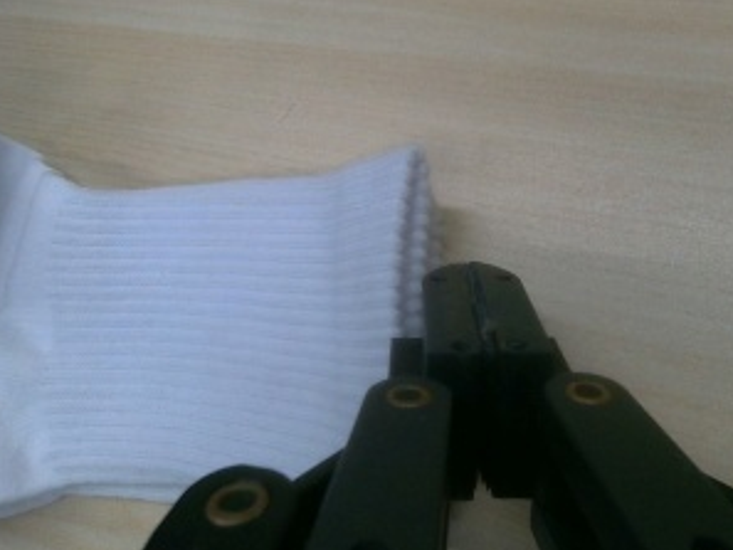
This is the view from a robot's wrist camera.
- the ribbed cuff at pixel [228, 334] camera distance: 11cm
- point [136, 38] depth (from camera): 17cm
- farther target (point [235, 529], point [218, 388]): point [218, 388]
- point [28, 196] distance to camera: 16cm
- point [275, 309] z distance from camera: 11cm
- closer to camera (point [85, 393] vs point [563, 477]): point [563, 477]
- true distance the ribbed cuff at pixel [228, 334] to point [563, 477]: 7cm
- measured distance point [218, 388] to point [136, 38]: 12cm
